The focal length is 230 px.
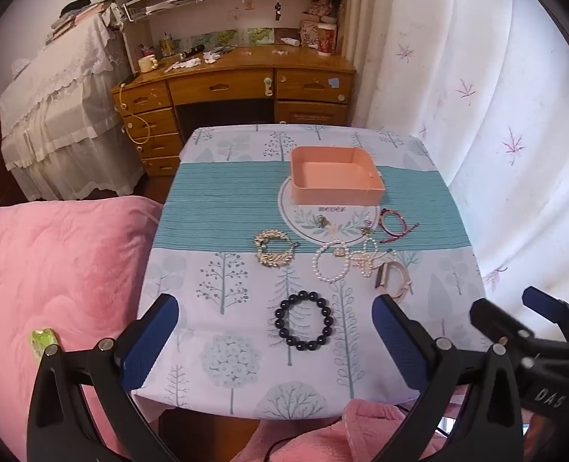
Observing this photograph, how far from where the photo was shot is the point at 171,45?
0.950 m

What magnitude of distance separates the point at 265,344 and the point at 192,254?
0.196 meters

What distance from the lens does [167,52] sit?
38.08 inches

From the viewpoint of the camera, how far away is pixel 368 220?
0.429 metres

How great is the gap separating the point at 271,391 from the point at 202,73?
1.100 m

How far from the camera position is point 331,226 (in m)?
0.419

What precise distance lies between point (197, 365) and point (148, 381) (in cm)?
9.5

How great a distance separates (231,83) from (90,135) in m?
0.836

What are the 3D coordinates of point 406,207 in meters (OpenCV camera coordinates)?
(0.267, -0.050, 0.451)

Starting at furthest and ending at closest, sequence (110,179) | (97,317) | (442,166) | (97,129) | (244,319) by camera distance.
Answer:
(110,179), (97,129), (442,166), (97,317), (244,319)

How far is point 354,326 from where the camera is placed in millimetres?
322

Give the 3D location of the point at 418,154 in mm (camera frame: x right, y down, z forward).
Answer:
(394, -219, 561)

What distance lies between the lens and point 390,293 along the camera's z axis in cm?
34.9

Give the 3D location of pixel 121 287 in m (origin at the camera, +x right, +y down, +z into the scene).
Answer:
(-0.437, 0.156, 0.492)

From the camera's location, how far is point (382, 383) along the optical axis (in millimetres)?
269

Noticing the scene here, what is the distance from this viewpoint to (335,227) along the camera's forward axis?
0.420 meters

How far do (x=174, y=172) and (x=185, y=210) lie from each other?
98.7 cm

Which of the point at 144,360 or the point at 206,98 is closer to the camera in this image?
the point at 144,360

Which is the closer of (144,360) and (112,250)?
(144,360)

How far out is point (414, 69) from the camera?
0.496 m

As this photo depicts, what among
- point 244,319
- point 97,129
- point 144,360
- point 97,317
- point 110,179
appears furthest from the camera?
point 110,179

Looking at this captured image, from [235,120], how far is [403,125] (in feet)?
2.522
